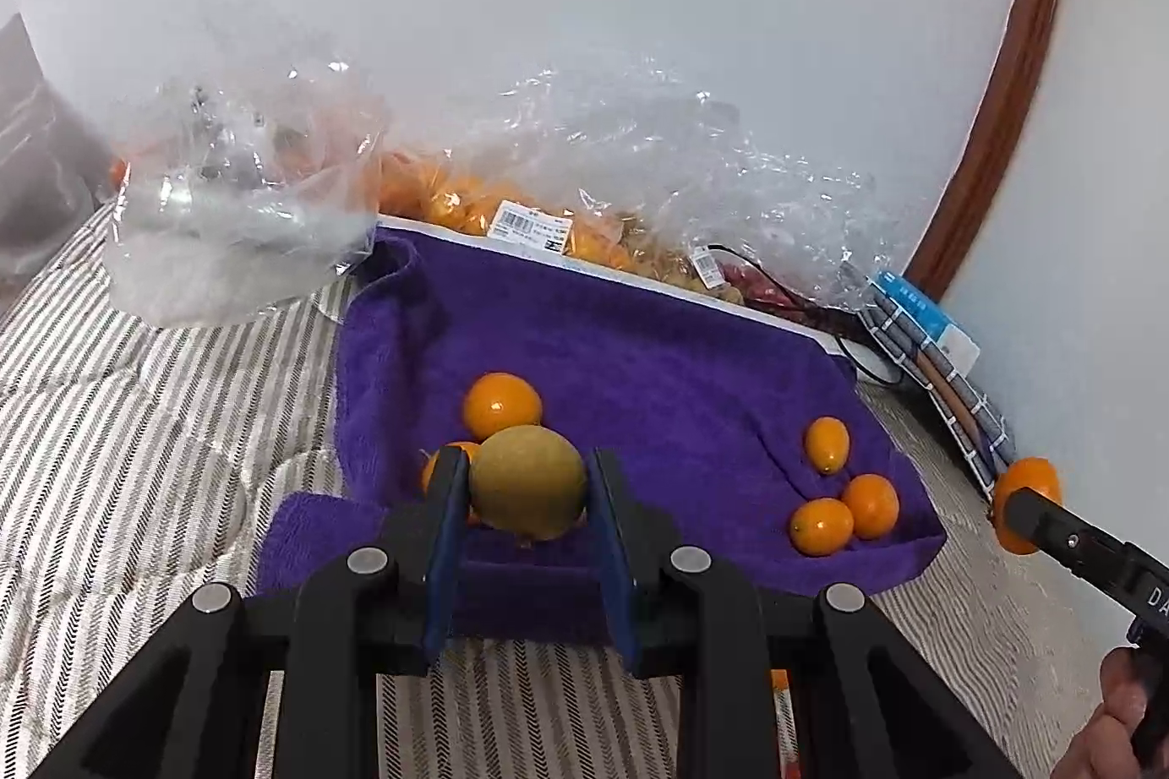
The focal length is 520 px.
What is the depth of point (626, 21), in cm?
40.0
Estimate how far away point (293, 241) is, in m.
0.223
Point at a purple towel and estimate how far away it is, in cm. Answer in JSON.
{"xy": [705, 400], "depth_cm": 31.5}
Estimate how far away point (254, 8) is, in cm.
32.8
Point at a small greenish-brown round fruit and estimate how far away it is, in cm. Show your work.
Location: (527, 476)
Opposite edges: (528, 425), (528, 538)
Span in pixels = 538 − 425 = 113 px
Real span ≈ 2.6 cm
Distance = focal length × real span ÷ span in pixels = 520 × 2.6 ÷ 113 = 12.0 cm
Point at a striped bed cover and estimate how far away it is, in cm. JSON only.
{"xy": [104, 465], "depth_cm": 15.0}
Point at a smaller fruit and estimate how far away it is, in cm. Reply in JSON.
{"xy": [822, 523], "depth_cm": 21.9}
